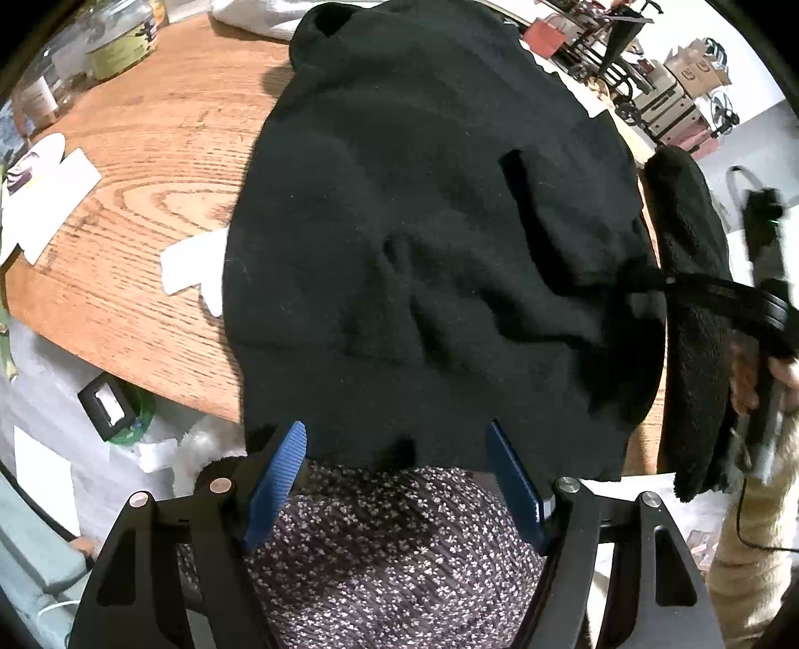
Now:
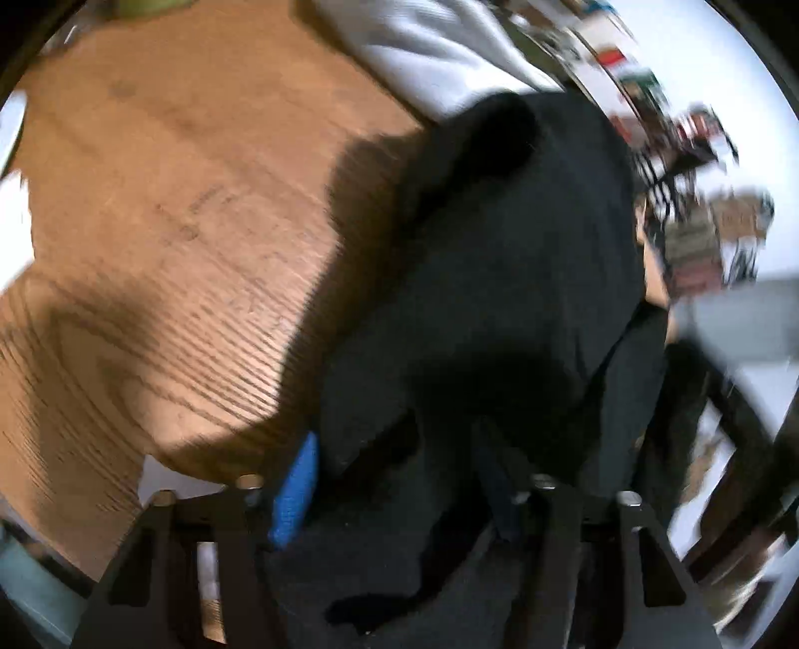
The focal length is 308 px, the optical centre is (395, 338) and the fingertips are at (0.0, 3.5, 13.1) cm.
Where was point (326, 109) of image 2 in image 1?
[261, 63]
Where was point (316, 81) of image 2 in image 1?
[250, 55]
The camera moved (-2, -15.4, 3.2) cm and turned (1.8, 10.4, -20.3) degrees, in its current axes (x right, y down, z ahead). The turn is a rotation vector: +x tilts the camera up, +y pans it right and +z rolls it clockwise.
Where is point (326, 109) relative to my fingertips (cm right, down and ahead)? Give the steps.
Match in image 1: (261, 63)
Lens distortion: too large to triangulate
Depth ~ 13.8 cm
Right of the camera ~ -3.9 cm
Down from the camera ~ -13.2 cm
Offset = (right, down, depth) - fingertips = (-3.9, -13.2, 13.8) - (0.0, 3.5, 13.1) = (-3.9, -16.7, 0.7) cm
Is that point where the fingertips would close? no
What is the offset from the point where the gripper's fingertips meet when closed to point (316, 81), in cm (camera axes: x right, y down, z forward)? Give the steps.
Match in image 1: (250, 55)
Lens distortion: too large to triangulate
Depth ~ 13.6 cm
Right of the camera ~ -4.9 cm
Down from the camera ~ -15.9 cm
Offset = (right, down, depth) - fingertips = (-4.9, -15.9, 13.6) - (0.0, 3.5, 13.1) = (-4.9, -19.4, 0.5) cm
Is that point where the fingertips would close? no
